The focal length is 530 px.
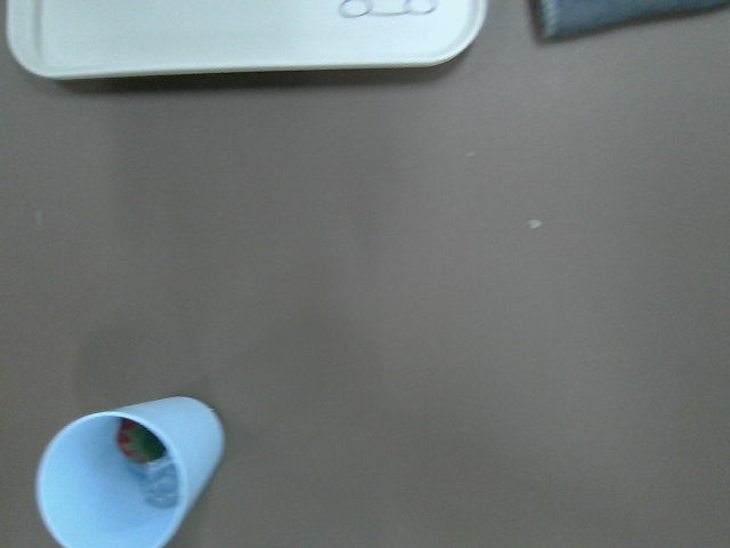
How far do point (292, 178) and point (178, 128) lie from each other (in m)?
0.084

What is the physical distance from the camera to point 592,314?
0.325m

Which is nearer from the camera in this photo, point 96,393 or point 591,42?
point 591,42

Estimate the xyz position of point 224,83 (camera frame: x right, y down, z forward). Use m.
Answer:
(-0.093, -0.124, 0.346)

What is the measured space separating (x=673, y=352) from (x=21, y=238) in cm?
42.9

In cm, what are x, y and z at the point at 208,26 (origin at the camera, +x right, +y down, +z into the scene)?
(-10.4, -16.1, 34.6)

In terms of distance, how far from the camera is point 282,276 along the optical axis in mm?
342

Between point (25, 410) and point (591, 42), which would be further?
point (25, 410)

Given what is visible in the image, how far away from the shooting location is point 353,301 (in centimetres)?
33.8

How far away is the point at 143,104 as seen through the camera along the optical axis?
1.150 ft

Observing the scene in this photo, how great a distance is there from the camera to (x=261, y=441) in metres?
0.342

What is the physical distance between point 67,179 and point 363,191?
200 millimetres

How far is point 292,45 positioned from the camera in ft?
1.118

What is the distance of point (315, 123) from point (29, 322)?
0.771 feet

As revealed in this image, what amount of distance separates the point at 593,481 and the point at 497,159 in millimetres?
208

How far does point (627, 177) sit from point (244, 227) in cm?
24.3

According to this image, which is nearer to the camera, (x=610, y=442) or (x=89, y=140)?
(x=610, y=442)

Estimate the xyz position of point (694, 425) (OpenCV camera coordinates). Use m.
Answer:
(0.199, 0.093, 0.320)

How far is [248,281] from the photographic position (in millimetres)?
344

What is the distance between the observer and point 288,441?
0.340 metres

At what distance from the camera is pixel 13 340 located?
35.7 centimetres
